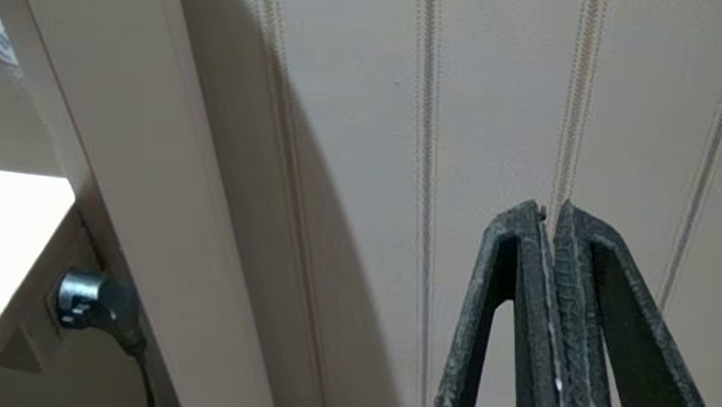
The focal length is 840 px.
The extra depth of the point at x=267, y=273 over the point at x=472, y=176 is 14.7 cm.
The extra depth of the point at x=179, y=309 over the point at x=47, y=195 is 11.5 cm.
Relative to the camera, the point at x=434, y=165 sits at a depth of 69.0 cm.
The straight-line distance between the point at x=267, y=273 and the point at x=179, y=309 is 23.0 cm.
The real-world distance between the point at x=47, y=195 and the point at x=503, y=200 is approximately 35.8 cm.
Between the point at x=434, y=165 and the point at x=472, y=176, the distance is 3.3 cm.
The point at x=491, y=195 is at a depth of 70.6 cm.
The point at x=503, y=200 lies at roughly 70.3 cm from the camera.
